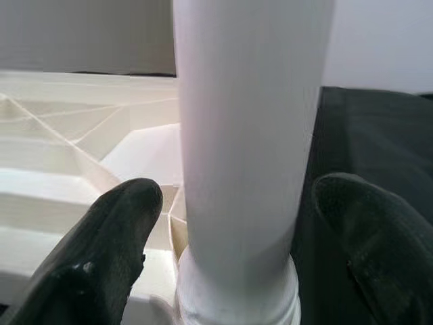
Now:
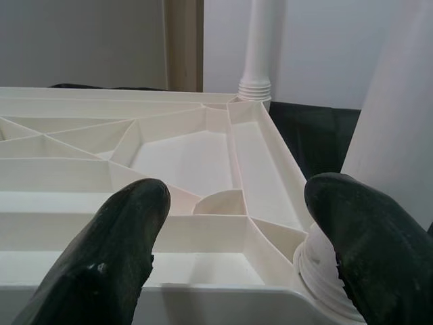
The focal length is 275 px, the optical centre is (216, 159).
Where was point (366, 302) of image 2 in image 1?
on the gripper
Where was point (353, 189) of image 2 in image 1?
on the gripper
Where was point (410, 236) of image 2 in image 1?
on the gripper
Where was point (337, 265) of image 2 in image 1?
on the gripper
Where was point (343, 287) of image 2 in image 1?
on the gripper
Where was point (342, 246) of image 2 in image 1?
on the gripper
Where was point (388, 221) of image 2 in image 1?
on the gripper
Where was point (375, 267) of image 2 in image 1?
on the gripper
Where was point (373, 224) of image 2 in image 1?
on the gripper
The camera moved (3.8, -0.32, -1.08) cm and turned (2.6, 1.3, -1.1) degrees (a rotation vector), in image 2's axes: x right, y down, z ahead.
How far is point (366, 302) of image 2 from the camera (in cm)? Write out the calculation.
Same point in image 1: it moves with the camera, so can't triangulate
Depth by eye ≈ 6.9 cm
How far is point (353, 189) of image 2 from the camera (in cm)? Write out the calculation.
Same point in image 1: it moves with the camera, so can't triangulate
Depth by eye ≈ 7.7 cm
